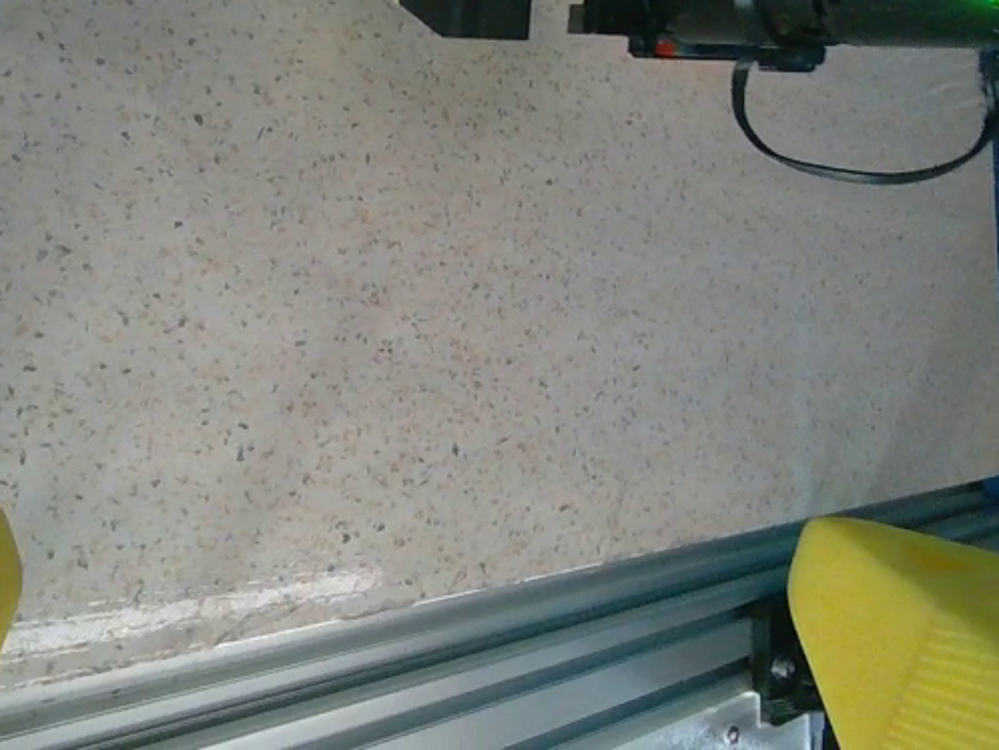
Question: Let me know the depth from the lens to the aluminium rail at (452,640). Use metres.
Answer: 0.339

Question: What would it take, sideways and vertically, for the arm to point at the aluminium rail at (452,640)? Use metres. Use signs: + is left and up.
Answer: -0.022, -0.226

